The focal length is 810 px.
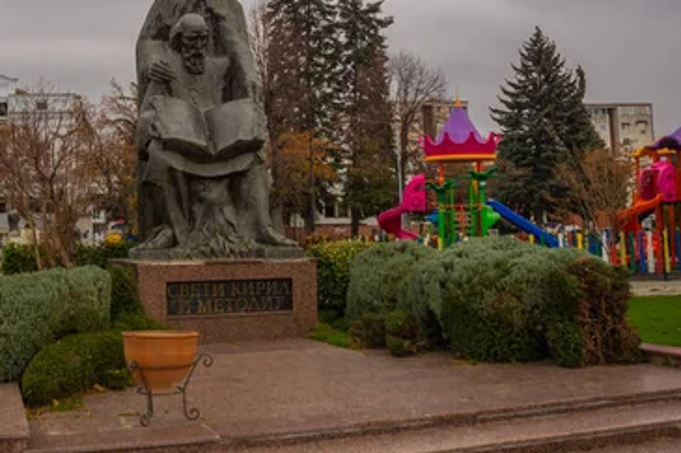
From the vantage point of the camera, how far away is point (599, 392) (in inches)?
251

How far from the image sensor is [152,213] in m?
10.2

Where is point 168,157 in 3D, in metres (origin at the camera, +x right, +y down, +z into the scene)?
(-2.06, -0.83, 9.50)

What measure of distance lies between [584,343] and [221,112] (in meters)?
4.85

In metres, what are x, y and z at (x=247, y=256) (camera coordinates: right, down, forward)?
(-1.12, 0.36, 9.67)

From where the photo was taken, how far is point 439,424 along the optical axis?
5483 mm

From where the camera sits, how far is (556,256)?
7977 mm

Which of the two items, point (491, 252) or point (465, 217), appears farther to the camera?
point (465, 217)

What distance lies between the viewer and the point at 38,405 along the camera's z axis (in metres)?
5.87

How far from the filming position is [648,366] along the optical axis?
7764mm

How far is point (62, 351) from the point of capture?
6.34 metres

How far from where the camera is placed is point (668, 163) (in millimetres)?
30102

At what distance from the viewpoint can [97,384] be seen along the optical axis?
257 inches

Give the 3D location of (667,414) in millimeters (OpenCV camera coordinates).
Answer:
(2338, 1349, 6157)

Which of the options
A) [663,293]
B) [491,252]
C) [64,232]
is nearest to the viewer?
[491,252]

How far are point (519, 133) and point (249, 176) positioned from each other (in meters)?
36.0

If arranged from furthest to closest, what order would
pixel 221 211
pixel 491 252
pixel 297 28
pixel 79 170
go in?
1. pixel 297 28
2. pixel 79 170
3. pixel 221 211
4. pixel 491 252

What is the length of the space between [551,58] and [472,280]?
38.7m

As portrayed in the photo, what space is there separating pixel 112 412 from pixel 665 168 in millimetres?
26701

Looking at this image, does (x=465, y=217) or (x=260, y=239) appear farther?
(x=465, y=217)

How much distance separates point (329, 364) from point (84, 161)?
22777 millimetres

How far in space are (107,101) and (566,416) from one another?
30813mm
